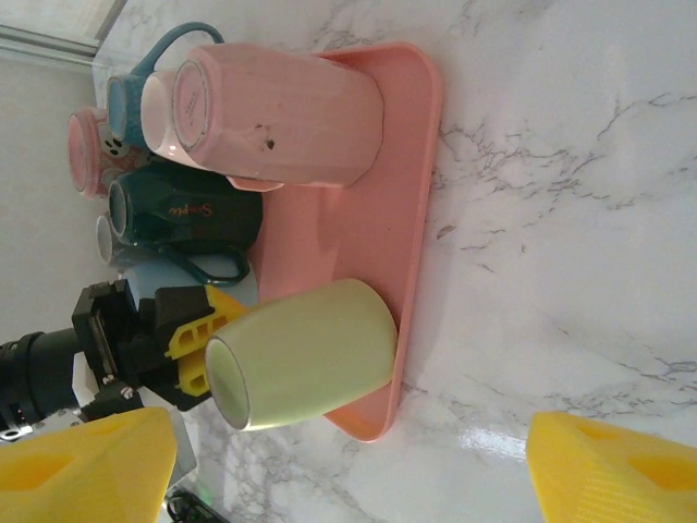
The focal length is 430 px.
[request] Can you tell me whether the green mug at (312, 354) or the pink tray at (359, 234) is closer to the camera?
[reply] The green mug.
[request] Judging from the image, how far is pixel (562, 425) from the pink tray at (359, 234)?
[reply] 23.3 cm.
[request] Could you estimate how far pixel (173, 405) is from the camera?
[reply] 27.0 cm.
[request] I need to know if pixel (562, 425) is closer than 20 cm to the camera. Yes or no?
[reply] Yes.
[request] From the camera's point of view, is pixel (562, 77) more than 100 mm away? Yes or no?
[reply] Yes.
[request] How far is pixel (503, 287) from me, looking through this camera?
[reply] 23.3 cm.
